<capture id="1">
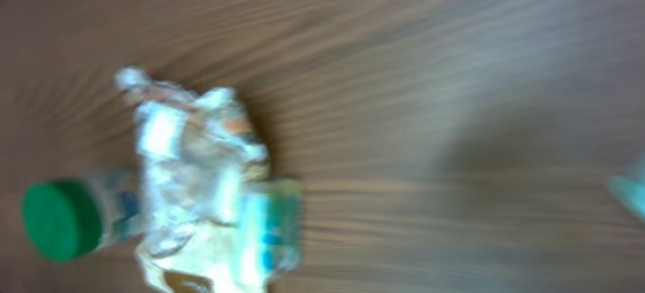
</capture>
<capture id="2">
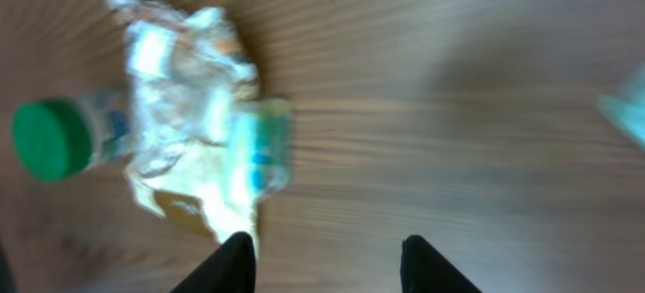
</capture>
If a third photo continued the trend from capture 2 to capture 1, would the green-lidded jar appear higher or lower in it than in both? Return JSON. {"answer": "lower"}
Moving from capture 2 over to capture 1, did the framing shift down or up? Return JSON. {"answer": "up"}
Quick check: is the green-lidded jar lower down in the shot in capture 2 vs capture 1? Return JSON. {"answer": "no"}
